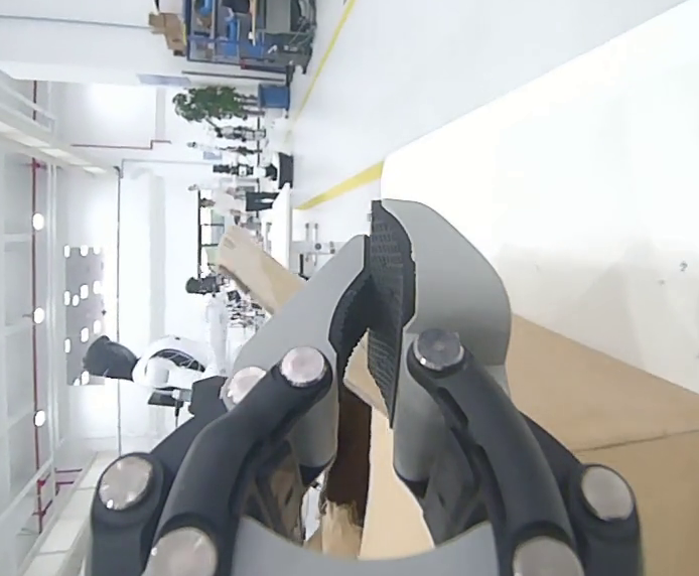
(1) Which of these two is further from the camera: the surface at column 585, row 384, the surface at column 147, row 50?
Solution: the surface at column 147, row 50
(2) Say which is nearer to the lens: the surface at column 445, row 51 or the surface at column 103, row 100.
Solution: the surface at column 445, row 51
(3) In terms of distance to the camera, which is greater: the surface at column 32, row 44 or the surface at column 563, row 344?
Solution: the surface at column 32, row 44
(4) How far does the surface at column 303, row 54 lie from the point of view of this shot?
Solution: 5.34 m
(5) Any idea how far the surface at column 147, row 50 is from the surface at column 563, row 344?
Solution: 6.60 m
(6) How far is the surface at column 103, row 100 to the surface at column 32, row 44?
Solution: 1.75 m
